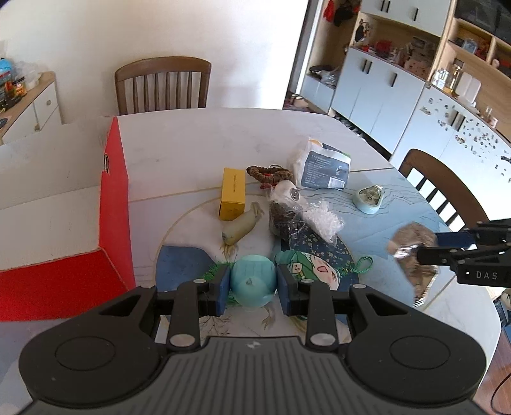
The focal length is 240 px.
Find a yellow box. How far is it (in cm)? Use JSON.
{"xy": [233, 193], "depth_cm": 30.1}
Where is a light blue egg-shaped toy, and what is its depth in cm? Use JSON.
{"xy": [252, 279], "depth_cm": 13.4}
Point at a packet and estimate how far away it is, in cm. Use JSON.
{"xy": [412, 252], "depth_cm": 20.7}
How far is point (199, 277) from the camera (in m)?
0.246
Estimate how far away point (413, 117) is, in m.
1.604
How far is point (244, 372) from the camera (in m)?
0.048
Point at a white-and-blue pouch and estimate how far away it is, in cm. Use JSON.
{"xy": [323, 166], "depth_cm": 37.4}
